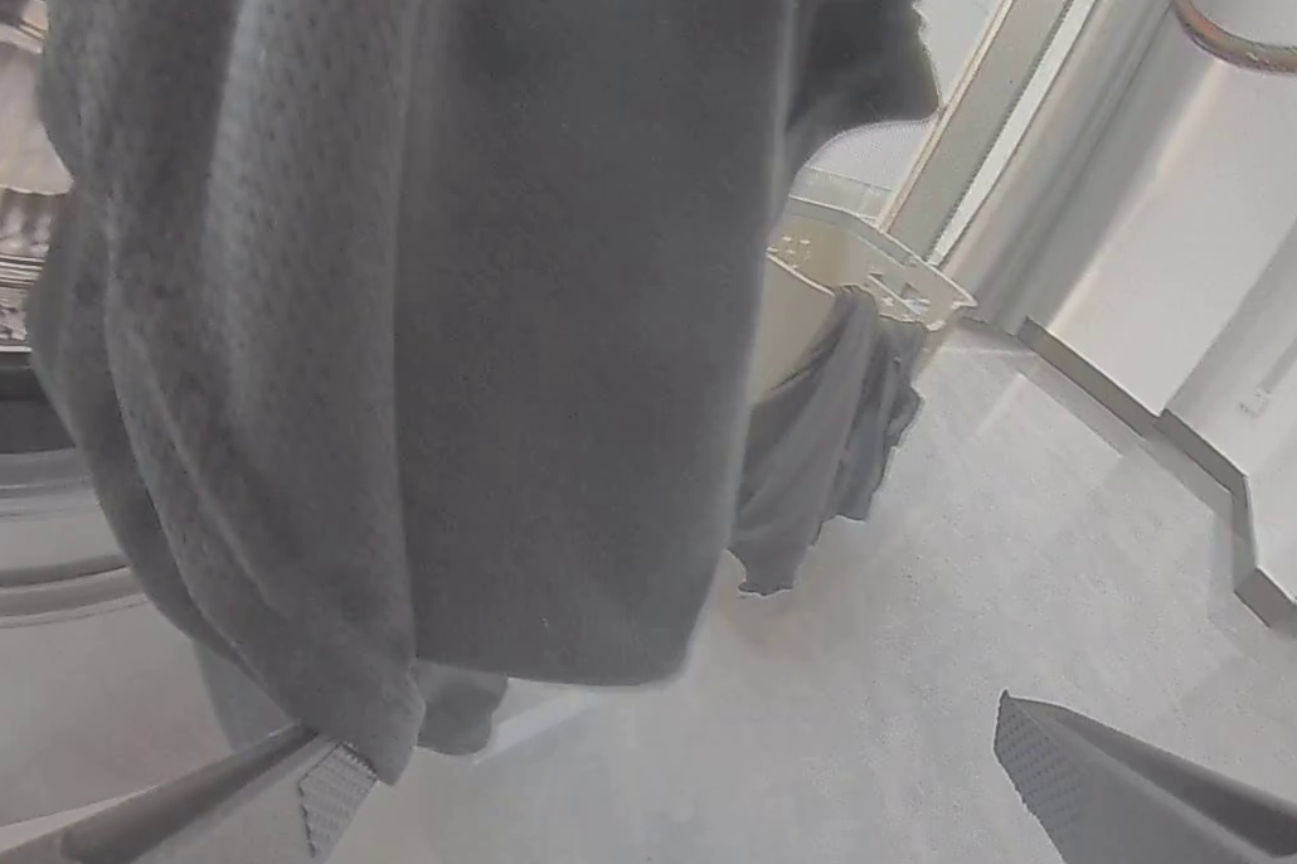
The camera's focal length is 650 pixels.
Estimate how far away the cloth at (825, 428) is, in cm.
65.8
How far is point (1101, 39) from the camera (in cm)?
157.2
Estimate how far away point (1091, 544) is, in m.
1.206
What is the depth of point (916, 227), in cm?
189.4
